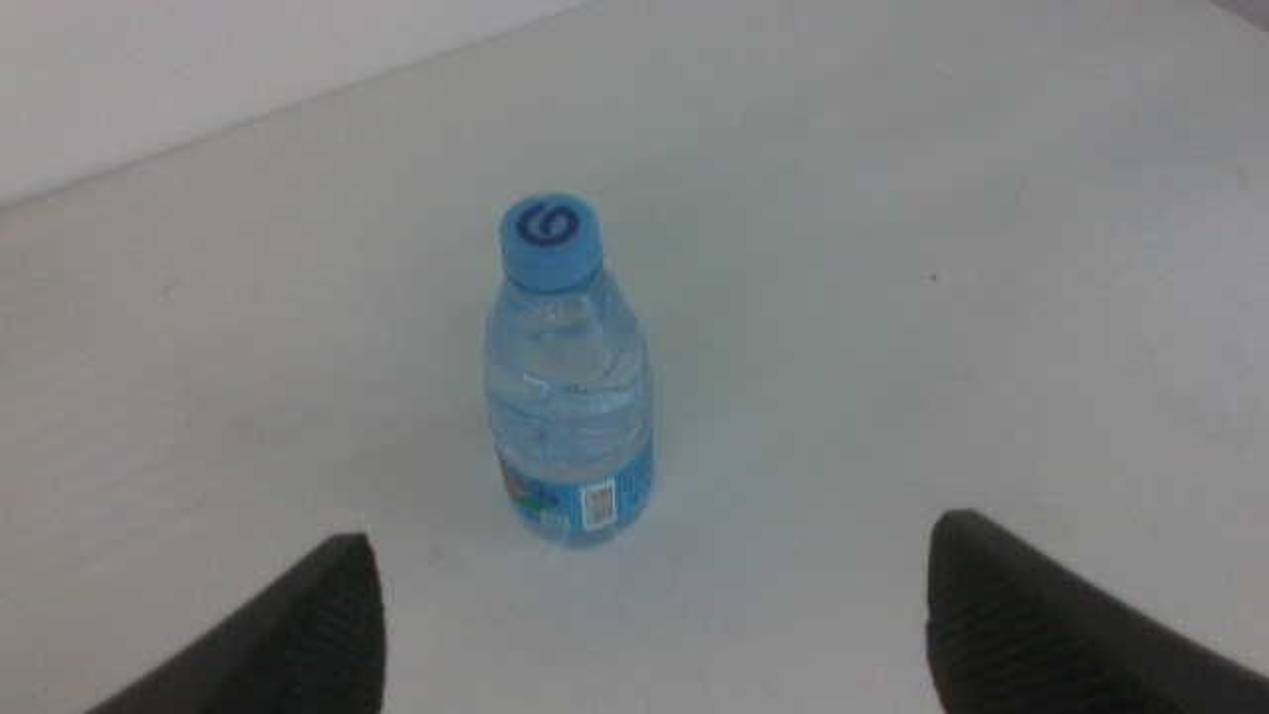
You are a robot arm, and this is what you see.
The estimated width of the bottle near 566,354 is 6 centimeters.
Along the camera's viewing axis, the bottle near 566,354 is 29 centimeters out.
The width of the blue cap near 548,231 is 3 centimeters.
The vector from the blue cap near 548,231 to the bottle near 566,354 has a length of 4 centimeters.
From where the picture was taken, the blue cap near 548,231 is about 28 centimeters away.
